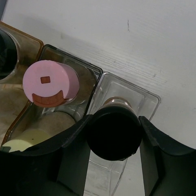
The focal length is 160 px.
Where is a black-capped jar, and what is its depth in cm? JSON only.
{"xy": [114, 136], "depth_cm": 11.2}
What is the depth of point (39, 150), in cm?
6.9
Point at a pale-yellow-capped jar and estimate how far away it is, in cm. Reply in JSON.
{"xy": [19, 145], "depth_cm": 16.0}
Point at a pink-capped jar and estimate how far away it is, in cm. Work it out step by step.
Pixel: (51, 83)
Endpoints: (59, 62), (59, 105)
Span in pixels = 105 - 62 = 43 px
Real span ≈ 4.2 cm
Depth = focal length × real span / span in pixels = 160 × 4.2 / 43 = 15.6 cm
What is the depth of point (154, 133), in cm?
9.8
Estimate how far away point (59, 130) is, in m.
0.219
